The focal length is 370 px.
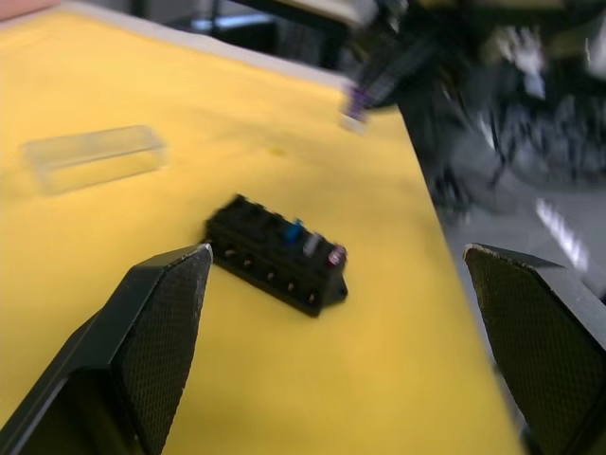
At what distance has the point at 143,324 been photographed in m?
0.063

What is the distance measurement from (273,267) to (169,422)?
152 millimetres

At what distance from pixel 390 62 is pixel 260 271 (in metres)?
0.135

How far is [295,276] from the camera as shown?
219 millimetres

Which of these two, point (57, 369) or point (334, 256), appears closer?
point (57, 369)

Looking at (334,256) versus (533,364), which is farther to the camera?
(334,256)

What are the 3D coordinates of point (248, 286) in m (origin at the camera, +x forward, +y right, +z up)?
(0.234, -0.033, -0.039)

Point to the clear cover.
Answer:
(92, 156)

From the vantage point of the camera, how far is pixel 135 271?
0.240ft

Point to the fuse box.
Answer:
(277, 254)

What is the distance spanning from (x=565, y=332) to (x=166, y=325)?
0.237 ft

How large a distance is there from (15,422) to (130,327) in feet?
0.062

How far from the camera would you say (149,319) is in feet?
0.212

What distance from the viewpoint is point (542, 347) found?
0.070 m

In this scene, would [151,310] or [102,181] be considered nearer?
[151,310]

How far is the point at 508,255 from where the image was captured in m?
0.086

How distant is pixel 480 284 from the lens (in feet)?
0.308

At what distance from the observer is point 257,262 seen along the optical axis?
0.746ft

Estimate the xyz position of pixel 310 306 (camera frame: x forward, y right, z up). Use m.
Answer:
(0.222, 0.005, -0.049)
